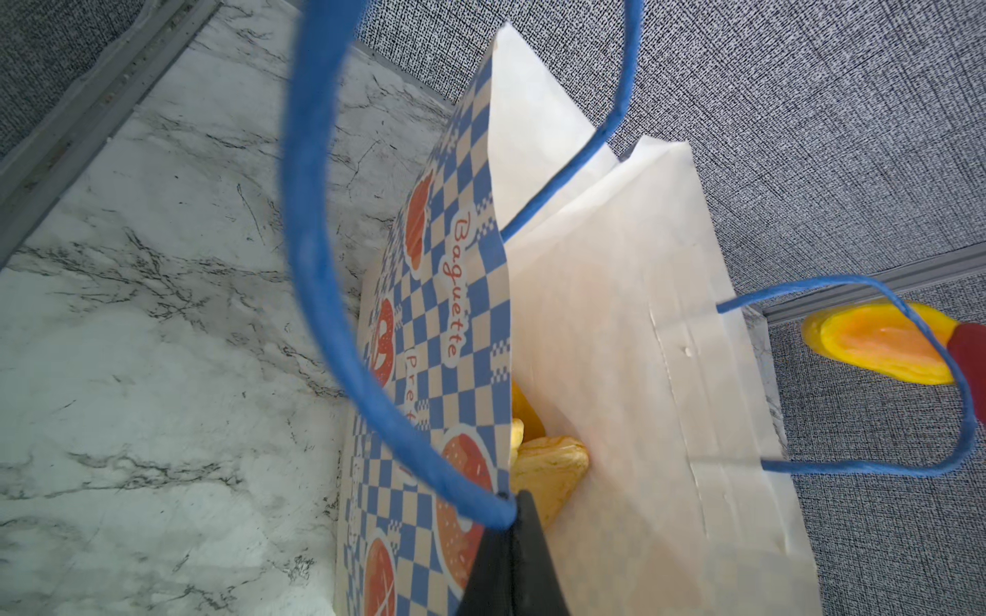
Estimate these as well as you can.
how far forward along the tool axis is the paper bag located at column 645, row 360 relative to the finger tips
Along the gripper's pointing direction, the paper bag located at column 645, row 360 lies ahead of the fingertips by 100 mm.
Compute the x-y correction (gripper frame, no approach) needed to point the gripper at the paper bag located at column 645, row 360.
In the end effector's frame, pointing the fingers straight at the paper bag located at column 645, row 360 calls for a shift of 82 mm to the right and 21 mm down.
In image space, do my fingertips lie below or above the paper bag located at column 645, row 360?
In the picture, the fingertips are below the paper bag located at column 645, row 360.
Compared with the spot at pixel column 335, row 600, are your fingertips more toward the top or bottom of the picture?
The fingertips are nearer the top of the picture than the spot at pixel column 335, row 600.
